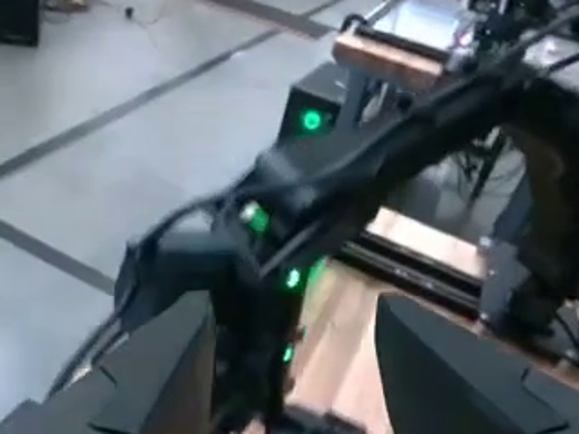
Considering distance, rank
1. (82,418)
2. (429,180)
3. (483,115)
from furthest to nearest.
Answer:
1. (429,180)
2. (483,115)
3. (82,418)

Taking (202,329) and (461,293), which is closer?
(202,329)

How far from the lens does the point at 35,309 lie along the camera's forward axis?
5.558 feet

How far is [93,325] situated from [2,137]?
118.9 centimetres

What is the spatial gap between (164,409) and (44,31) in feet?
12.97

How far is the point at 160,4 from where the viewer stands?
451.1 cm

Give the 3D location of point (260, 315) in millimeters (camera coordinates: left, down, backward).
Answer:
(20, 64, -382)

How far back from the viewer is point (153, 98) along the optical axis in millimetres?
3104

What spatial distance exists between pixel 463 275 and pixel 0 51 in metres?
3.15

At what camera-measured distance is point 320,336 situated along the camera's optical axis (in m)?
0.68

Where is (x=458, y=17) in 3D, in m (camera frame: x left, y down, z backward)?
(-0.580, -0.692, -2.082)

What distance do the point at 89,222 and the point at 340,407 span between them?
67.29 inches

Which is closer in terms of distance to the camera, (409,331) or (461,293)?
(409,331)

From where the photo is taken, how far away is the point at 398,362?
3.70 inches

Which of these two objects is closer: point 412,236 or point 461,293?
point 461,293

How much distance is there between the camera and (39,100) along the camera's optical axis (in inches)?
110.57

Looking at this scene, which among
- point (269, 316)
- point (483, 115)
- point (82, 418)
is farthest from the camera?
point (483, 115)

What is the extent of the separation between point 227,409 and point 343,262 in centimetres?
46.3

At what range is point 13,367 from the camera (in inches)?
59.56

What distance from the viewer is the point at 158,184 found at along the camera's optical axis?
2442 mm

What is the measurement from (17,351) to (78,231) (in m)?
0.59

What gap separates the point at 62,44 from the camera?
3.44 metres

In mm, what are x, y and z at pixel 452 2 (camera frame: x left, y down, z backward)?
(-605, -799, -2240)
